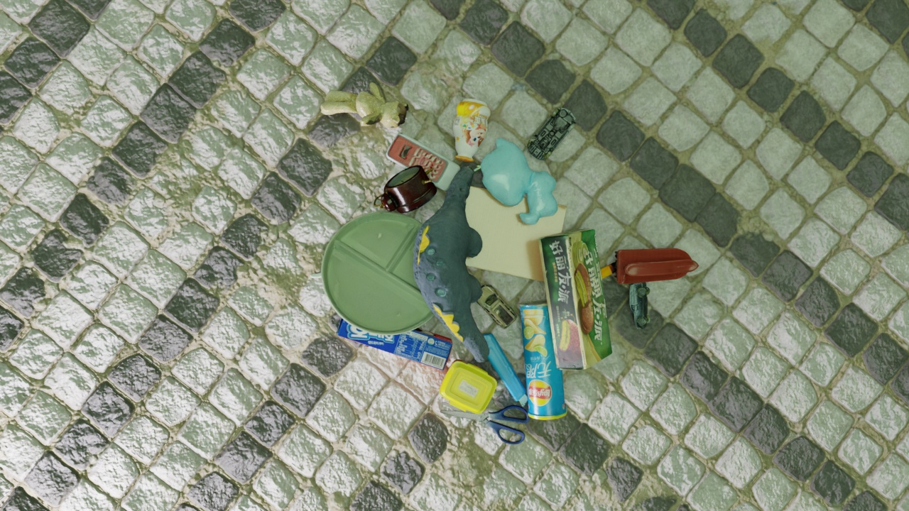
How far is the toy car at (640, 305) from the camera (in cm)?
121.5
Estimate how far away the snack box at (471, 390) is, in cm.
119.0
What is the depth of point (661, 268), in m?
1.158
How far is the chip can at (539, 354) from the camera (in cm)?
119.7
